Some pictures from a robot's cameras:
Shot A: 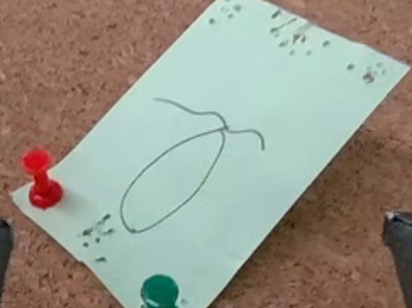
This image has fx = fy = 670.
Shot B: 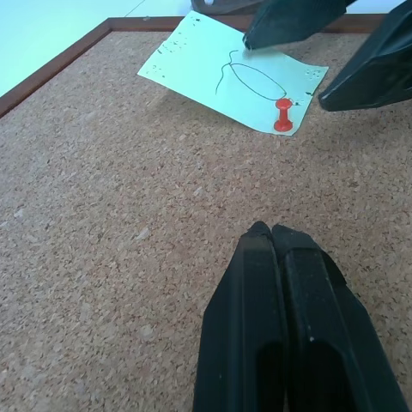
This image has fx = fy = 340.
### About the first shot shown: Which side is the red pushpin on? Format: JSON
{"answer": "left"}

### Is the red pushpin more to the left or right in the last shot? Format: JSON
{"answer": "right"}

